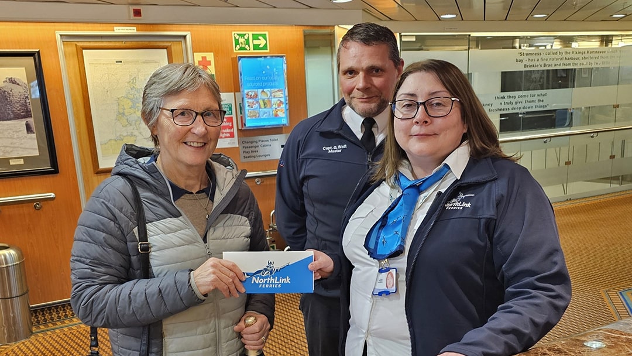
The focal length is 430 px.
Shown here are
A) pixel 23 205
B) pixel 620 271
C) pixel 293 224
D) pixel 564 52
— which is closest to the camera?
pixel 293 224

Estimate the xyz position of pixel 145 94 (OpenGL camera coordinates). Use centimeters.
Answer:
(-59, 29, -146)

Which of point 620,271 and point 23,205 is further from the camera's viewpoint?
point 620,271

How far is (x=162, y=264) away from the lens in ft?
4.50

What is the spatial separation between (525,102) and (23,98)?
6.45 metres

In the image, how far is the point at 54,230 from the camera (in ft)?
12.3

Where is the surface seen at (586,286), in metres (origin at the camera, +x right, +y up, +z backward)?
(2.58, -1.04, -4.06)

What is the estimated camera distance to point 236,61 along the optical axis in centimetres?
411

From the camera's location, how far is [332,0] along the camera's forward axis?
3.78m

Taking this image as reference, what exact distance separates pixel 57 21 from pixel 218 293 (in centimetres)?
320

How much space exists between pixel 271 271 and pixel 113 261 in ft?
1.61

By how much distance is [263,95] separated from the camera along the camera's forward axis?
4.21 metres

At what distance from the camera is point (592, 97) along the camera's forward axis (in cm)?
696

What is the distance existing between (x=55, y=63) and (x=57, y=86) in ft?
0.62

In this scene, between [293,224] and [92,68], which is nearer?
[293,224]

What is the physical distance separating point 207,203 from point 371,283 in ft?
2.10

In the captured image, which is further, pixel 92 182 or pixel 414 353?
pixel 92 182

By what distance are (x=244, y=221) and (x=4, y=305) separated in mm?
3054

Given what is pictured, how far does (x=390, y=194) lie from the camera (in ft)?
4.99

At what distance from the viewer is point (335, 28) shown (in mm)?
4277

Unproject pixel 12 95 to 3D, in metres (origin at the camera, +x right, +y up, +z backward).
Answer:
(-2.52, 0.68, -3.54)

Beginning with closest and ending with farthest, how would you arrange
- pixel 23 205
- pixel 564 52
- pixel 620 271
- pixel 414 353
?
1. pixel 414 353
2. pixel 23 205
3. pixel 620 271
4. pixel 564 52

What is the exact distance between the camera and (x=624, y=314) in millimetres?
3438
